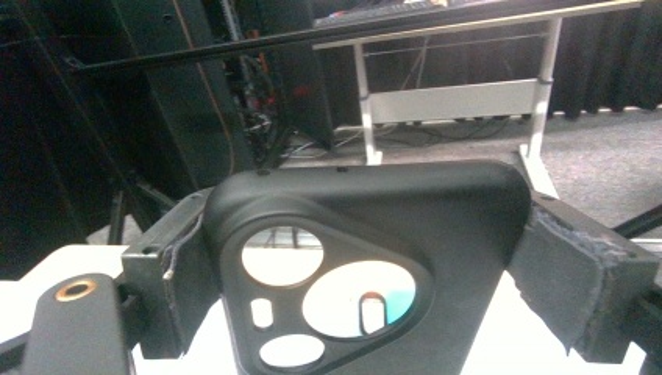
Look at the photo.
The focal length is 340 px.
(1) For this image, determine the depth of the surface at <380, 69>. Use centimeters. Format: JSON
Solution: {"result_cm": 161.3}
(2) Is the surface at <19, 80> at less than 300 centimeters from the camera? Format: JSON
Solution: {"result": true}
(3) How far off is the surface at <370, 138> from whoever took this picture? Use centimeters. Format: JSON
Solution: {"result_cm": 167.1}
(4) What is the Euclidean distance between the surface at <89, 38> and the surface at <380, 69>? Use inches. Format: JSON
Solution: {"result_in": 45.7}
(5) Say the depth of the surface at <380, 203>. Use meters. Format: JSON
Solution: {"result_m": 0.077}
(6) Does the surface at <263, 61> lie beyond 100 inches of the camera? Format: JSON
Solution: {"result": false}
